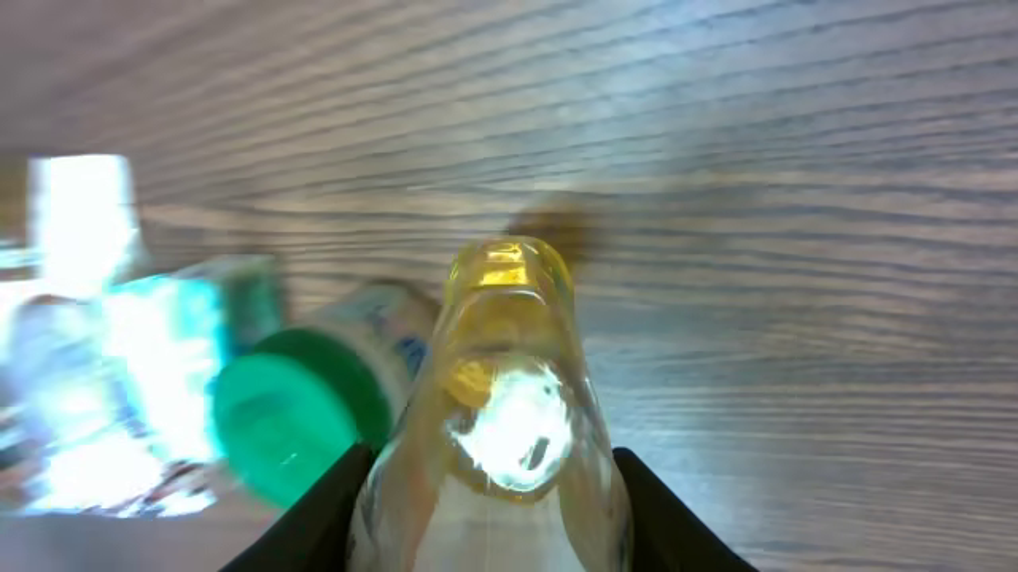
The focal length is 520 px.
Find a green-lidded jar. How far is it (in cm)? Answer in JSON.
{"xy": [312, 394], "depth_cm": 17.1}
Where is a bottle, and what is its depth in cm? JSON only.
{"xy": [493, 494], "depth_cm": 7.9}
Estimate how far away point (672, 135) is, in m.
0.190
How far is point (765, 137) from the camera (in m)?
0.181
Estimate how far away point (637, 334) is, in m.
0.216
